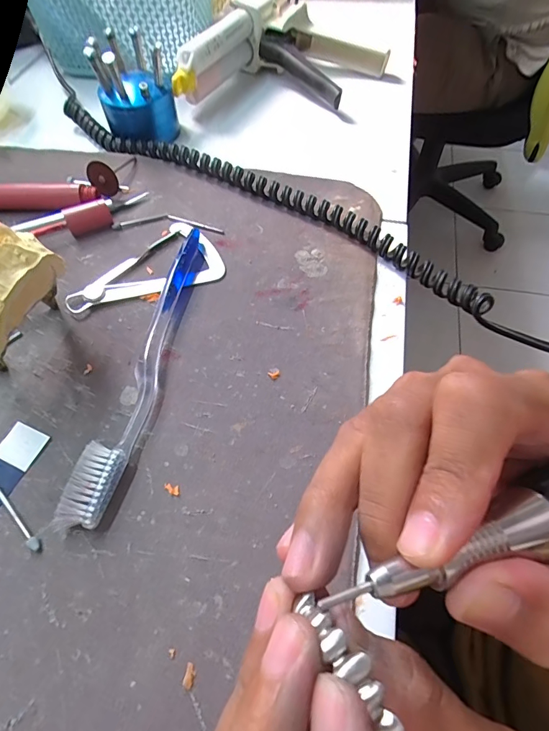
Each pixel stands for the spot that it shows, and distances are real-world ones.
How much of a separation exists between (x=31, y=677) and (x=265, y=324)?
191 millimetres

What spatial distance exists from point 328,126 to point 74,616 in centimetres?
43.1

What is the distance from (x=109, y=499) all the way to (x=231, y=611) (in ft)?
0.240

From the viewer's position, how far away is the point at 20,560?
0.182m

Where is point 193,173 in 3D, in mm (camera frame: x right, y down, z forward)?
(-64, -152, 330)

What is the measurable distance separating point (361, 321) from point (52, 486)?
0.185 metres

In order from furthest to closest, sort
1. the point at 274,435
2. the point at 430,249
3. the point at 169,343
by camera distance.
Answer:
the point at 430,249 → the point at 169,343 → the point at 274,435

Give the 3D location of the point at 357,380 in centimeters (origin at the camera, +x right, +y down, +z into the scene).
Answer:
(4.5, 0.8, 22.9)

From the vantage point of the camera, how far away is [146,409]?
21.8cm

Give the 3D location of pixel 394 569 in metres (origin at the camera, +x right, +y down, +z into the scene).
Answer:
(0.029, 0.048, 0.099)

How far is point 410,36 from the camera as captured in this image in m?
0.473

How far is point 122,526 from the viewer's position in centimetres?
18.9

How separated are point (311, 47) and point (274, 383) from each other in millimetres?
384

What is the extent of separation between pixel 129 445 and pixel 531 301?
1.427 metres

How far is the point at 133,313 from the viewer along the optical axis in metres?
0.255

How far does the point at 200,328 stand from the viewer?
249 mm

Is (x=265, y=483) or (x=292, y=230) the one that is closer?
(x=265, y=483)

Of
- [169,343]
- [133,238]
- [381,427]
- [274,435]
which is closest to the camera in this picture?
[381,427]

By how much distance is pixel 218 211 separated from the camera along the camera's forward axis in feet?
1.003

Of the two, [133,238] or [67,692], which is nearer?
[67,692]

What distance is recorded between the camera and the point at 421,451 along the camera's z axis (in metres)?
0.111

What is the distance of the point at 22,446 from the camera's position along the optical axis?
0.208 m

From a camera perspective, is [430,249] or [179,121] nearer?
[179,121]
